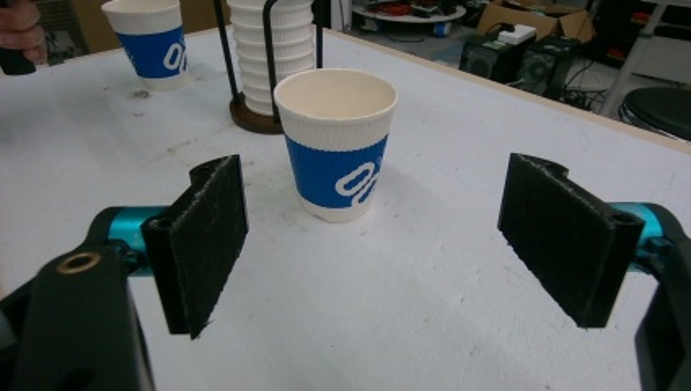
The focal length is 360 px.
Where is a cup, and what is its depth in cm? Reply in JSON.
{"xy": [334, 101], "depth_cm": 26.1}
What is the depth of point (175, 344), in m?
0.191
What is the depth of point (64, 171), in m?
0.307
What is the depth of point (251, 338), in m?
0.195
